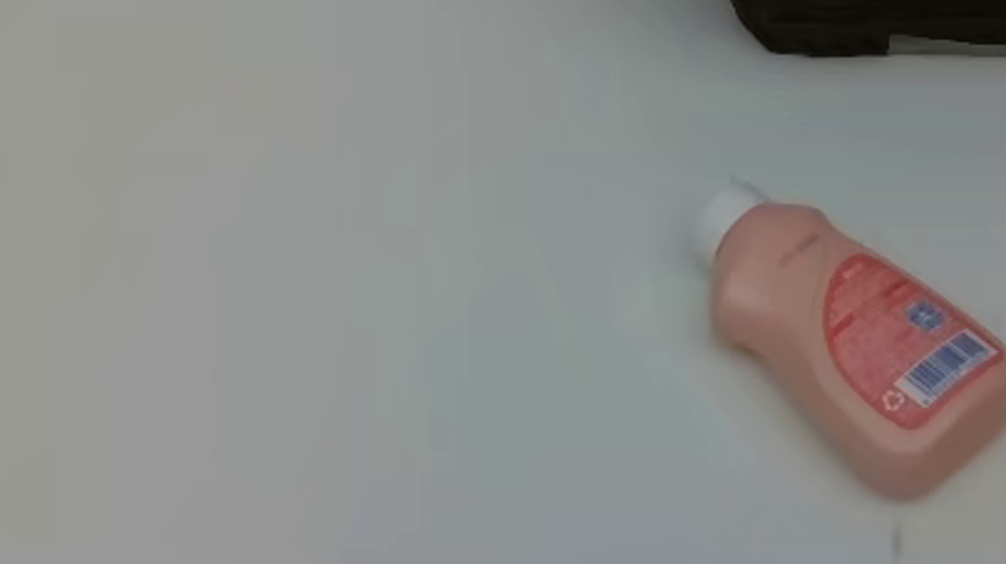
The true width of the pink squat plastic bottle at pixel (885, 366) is 4.7 centimetres.
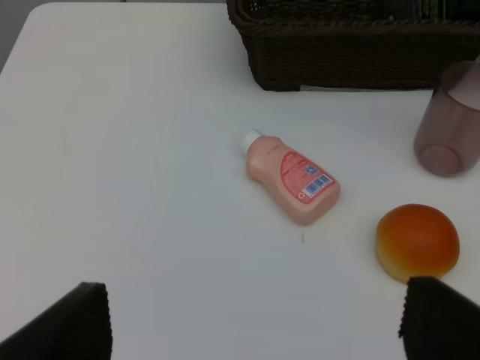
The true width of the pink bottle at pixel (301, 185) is 4.6 centimetres.
